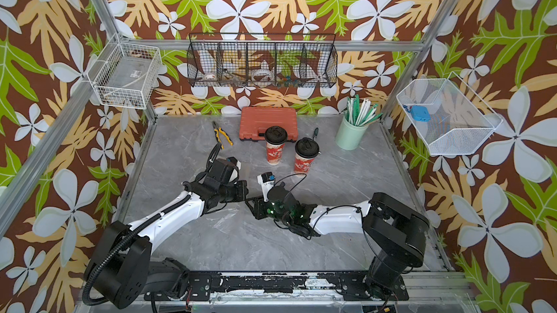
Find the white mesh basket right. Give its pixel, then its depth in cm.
(459, 123), 79.3 cm
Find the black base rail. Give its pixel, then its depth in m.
(214, 285), 0.762 m
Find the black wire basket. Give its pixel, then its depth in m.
(219, 59), 0.982 m
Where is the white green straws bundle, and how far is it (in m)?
(359, 111), 1.024 m
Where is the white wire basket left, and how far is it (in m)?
(124, 75), 0.871 m
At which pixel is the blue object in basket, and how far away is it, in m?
(418, 113), 0.872 m
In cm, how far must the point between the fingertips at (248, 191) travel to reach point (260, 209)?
11.5
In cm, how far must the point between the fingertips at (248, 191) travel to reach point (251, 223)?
12.5
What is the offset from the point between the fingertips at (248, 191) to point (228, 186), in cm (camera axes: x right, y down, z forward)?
-5.6, -4.1, -12.4
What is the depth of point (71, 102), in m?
0.697
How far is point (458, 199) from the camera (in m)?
0.791
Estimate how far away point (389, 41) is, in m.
0.950
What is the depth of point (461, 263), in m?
0.786
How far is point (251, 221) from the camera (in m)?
0.894
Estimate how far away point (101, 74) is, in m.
0.800
